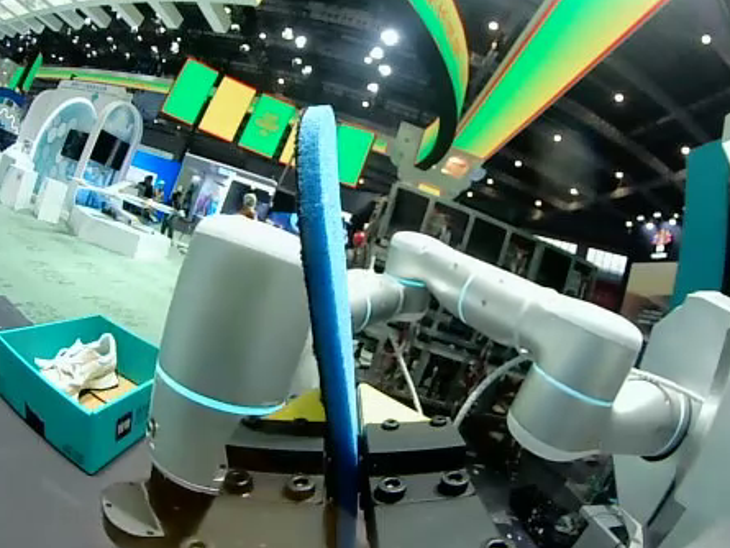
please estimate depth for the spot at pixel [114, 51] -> 569 centimetres.
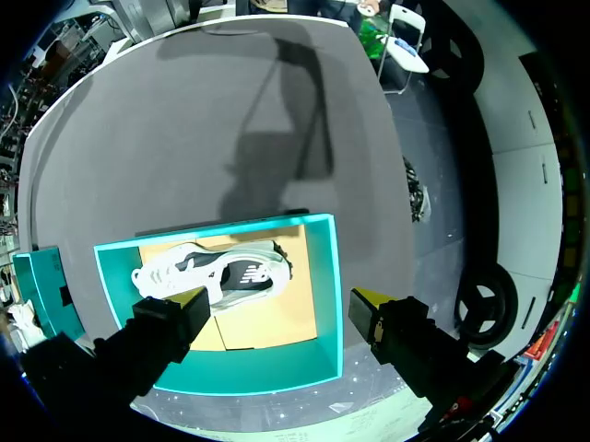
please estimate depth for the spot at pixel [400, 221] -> 42 centimetres.
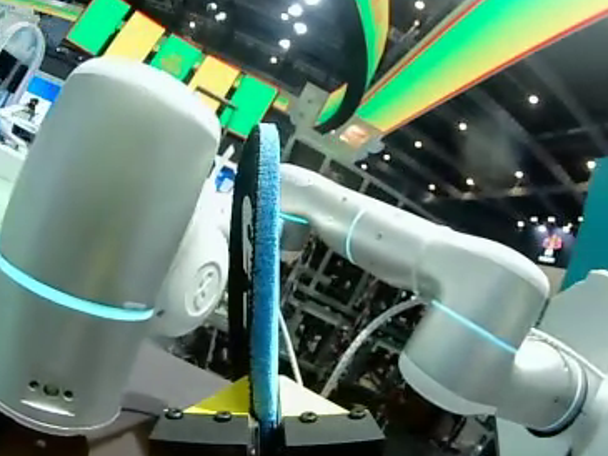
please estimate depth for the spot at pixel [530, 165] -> 550 centimetres.
